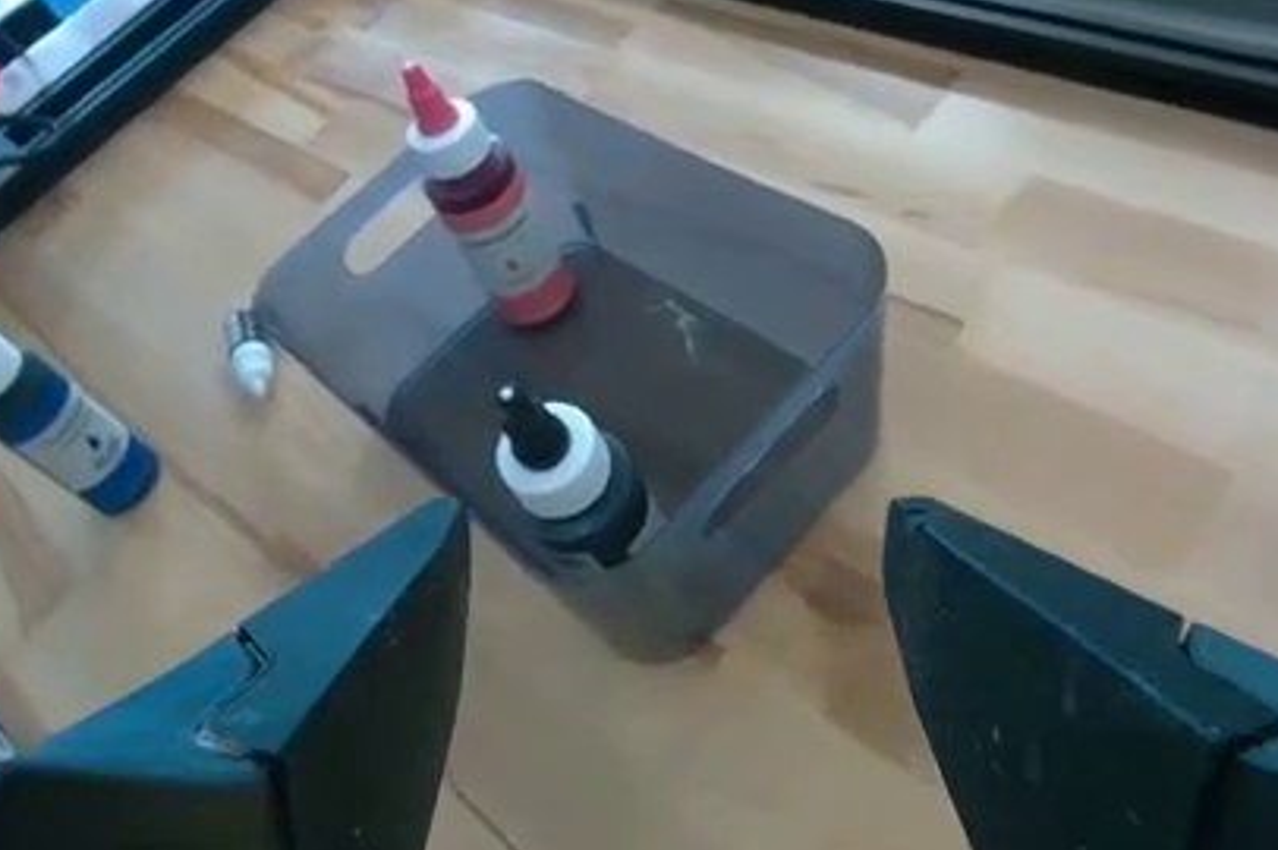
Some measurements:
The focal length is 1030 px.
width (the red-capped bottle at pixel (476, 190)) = 3 centimetres.
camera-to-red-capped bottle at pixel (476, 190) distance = 37 centimetres.
